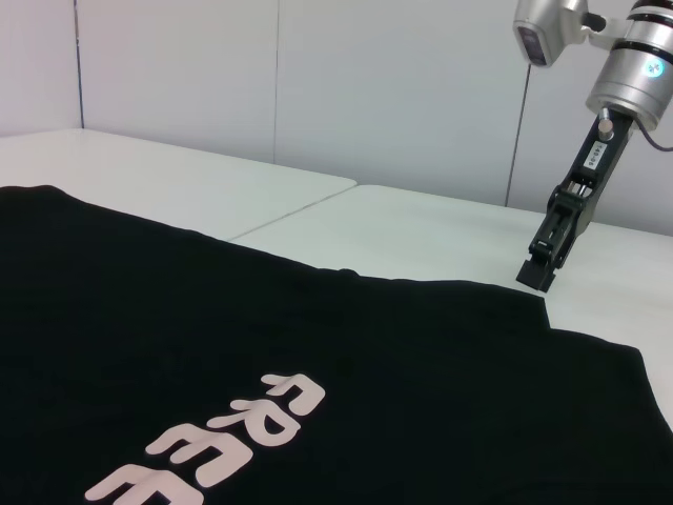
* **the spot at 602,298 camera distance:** 563 millimeters
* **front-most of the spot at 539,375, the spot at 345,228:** The spot at 539,375
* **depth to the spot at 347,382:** 403 millimeters
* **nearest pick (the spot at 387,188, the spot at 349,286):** The spot at 349,286
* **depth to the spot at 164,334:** 449 millimeters
